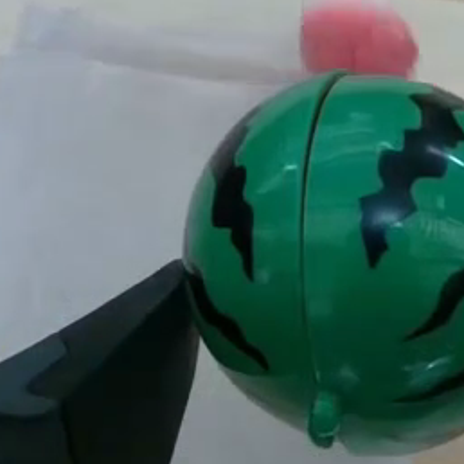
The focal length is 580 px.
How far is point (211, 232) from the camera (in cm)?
8.4
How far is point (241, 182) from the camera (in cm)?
8.3
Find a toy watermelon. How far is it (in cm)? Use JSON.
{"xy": [373, 258], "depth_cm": 7.6}
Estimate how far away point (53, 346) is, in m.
0.07
